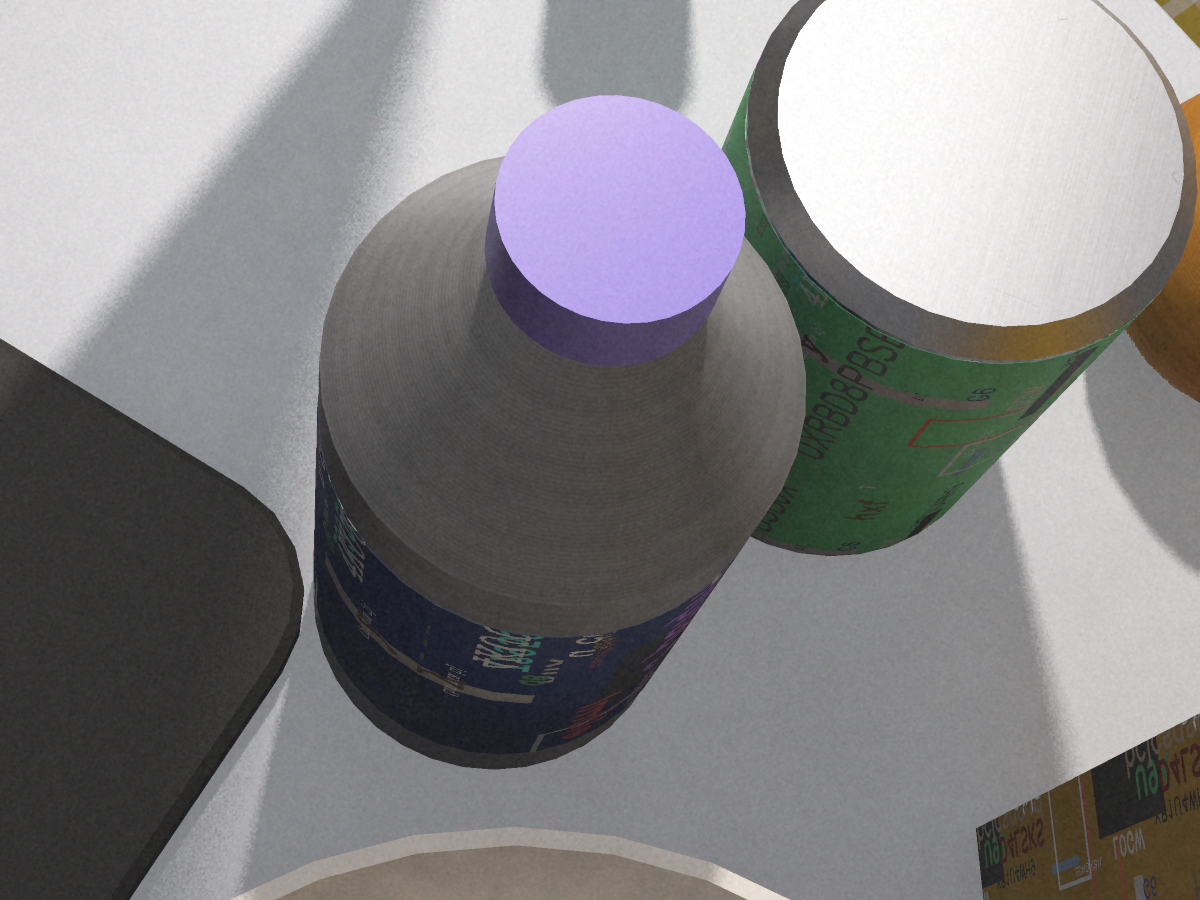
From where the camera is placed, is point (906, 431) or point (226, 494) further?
point (226, 494)

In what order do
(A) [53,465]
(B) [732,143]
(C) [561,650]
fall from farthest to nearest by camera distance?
(A) [53,465] → (B) [732,143] → (C) [561,650]

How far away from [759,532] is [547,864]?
0.09 m

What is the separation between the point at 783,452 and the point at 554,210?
0.203ft

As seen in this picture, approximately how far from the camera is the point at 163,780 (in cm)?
35.7

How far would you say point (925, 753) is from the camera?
0.39 metres

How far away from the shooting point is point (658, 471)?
0.26 metres

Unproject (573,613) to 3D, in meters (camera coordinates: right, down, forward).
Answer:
(-0.004, 0.022, 0.272)

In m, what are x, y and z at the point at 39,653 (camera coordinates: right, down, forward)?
(-0.102, 0.037, 0.361)

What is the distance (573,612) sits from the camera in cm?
27.1

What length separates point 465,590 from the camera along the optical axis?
27.1 cm

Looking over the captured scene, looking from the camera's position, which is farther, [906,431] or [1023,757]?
[1023,757]

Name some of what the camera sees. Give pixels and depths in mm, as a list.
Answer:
- bottle [545, 432]: 252 mm

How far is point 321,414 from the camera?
10.96 inches

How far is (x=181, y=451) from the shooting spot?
380mm

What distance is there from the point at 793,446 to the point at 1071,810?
10.0cm

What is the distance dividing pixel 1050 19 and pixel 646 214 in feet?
0.38

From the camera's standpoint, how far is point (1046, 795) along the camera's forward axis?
13.71 inches
